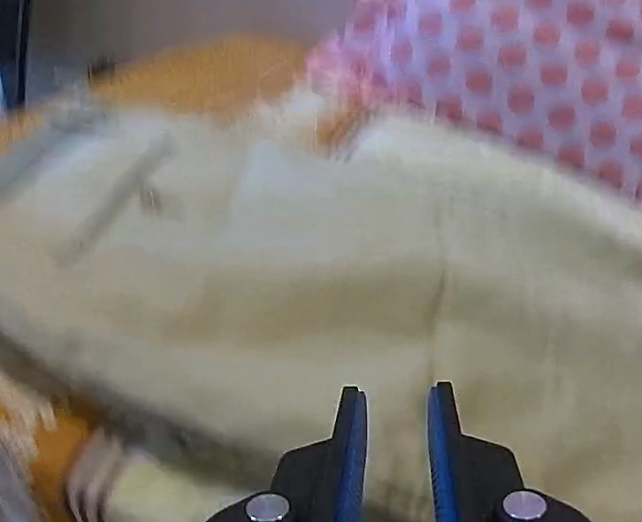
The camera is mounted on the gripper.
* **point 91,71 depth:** 0.792 metres.
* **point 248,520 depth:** 0.074 metres.
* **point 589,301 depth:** 0.298 metres.
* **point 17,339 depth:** 0.174 metres.
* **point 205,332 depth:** 0.201 metres.
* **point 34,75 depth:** 0.823 metres.
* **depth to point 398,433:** 0.181 metres.
